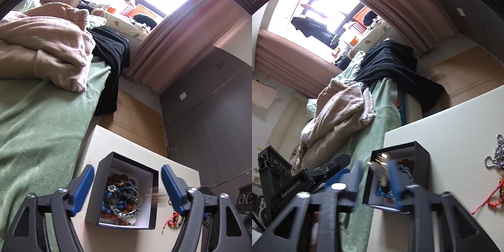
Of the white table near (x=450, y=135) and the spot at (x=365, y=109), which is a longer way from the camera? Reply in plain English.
The spot at (x=365, y=109), it's more distant.
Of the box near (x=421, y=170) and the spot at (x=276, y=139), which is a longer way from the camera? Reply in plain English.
The spot at (x=276, y=139), it's more distant.
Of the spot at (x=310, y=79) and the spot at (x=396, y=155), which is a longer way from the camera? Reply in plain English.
The spot at (x=310, y=79), it's more distant.
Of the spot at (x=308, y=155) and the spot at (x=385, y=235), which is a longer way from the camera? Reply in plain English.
The spot at (x=308, y=155), it's more distant.
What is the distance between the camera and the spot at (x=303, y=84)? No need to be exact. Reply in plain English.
Approximately 176 centimetres.
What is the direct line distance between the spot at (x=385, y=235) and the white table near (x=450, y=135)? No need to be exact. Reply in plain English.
My estimate is 24 centimetres.
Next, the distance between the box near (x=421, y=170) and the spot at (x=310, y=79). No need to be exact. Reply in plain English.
About 213 centimetres.
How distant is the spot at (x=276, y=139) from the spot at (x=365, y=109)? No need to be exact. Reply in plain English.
I'd say 197 centimetres.
